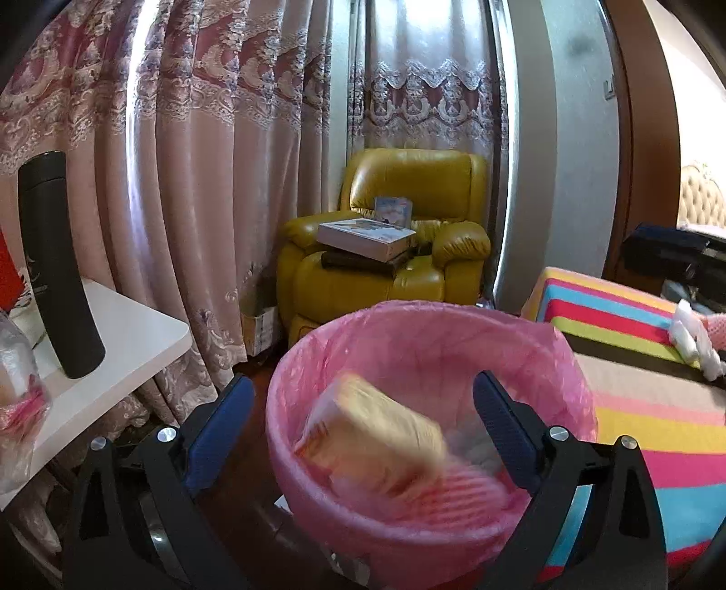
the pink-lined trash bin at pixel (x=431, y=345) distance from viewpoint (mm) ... 295
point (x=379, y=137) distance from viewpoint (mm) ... 1708
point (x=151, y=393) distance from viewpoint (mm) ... 663
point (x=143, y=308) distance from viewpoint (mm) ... 312
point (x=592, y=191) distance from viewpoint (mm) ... 765
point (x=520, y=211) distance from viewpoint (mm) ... 1387
